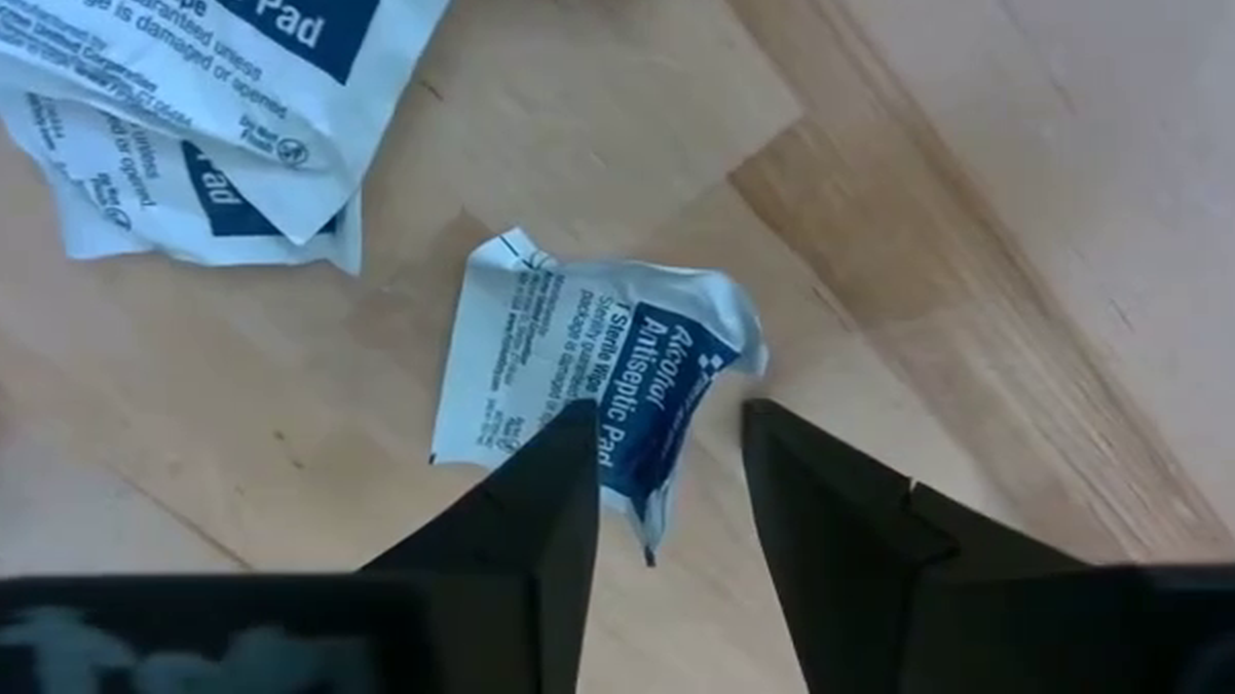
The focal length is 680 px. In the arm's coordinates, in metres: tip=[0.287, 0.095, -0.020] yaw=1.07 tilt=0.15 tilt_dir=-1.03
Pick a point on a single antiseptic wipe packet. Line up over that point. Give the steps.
Single antiseptic wipe packet: pixel (586, 356)
Going straight down, the gripper lands at: (694, 440)
Gap right in the image ≈ -0.017 m
Gap up in the image ≈ 0.015 m
Image right, in the arm's axes = (cos(yaw), sin(yaw)) = (cos(1.07), sin(1.07)) = (0.480, 0.877)
Image up, in the arm's axes = (-sin(yaw), cos(yaw)) = (-0.877, 0.480)
Move = gap right × image right + gap up × image up = -0.017 × (0.480, 0.877) + 0.015 × (-0.877, 0.480) = (-0.021, -0.008) m
Goal = tip + move = (0.287, 0.095) + (-0.021, -0.008) = (0.266, 0.087) m
Length of the move = √((-0.021)² + (-0.008)²) = 0.022 m
Already lined up (within 0.02 m)? 0.022 ≥ 0.02, so no
